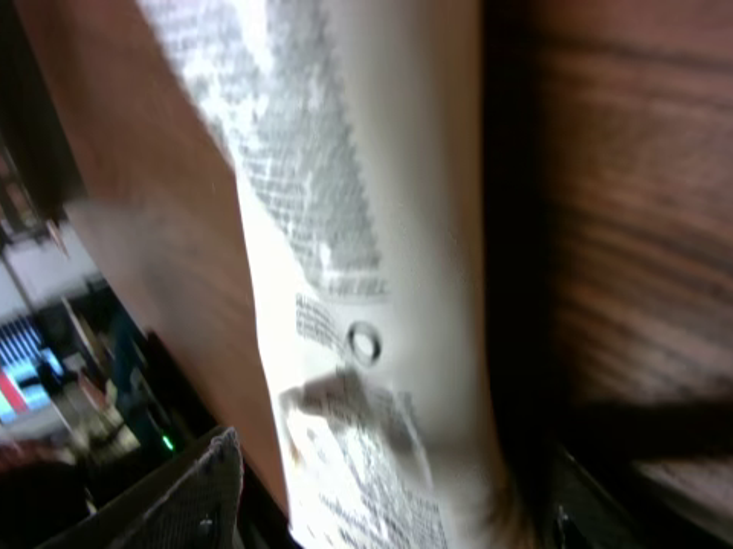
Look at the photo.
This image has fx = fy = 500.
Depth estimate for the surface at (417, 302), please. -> 0.074 meters, roughly.
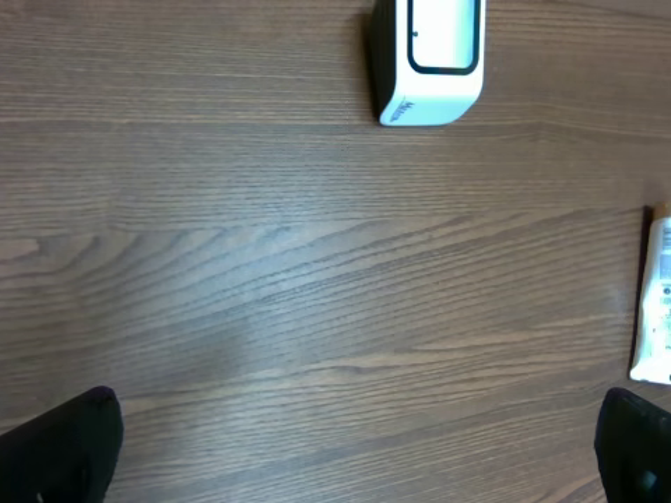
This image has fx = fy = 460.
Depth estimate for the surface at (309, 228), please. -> 0.397 meters, roughly.
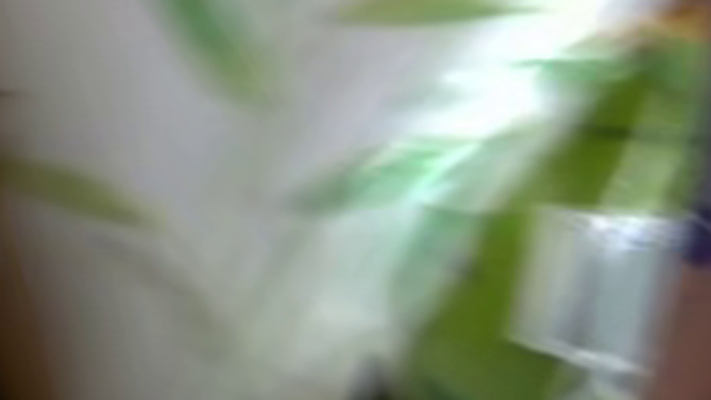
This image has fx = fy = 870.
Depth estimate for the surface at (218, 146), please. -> 0.103 meters, roughly.
